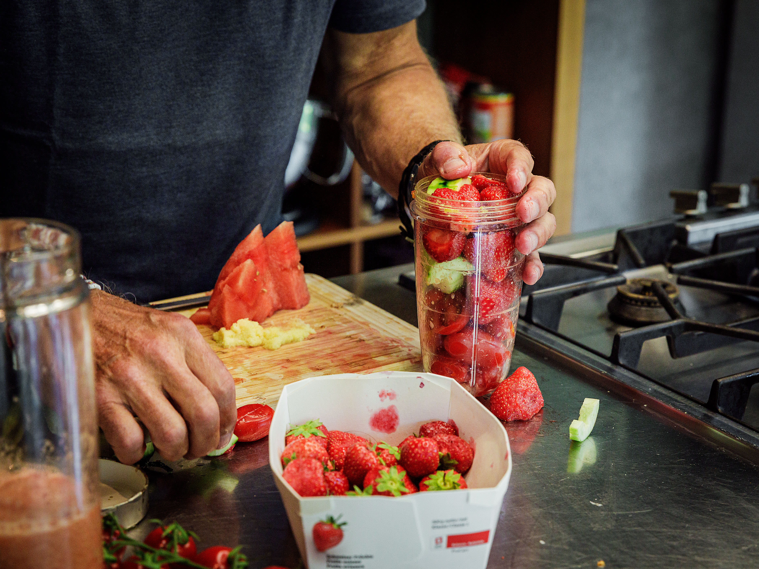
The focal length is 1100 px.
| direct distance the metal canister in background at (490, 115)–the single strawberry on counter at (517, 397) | 927 mm |
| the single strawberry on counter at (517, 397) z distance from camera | 796 mm |
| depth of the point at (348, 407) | 750 mm |
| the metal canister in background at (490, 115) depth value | 1657 mm |
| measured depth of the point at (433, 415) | 749 mm |
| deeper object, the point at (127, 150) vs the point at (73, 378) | the point at (127, 150) |
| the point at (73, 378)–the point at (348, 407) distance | 217 mm |
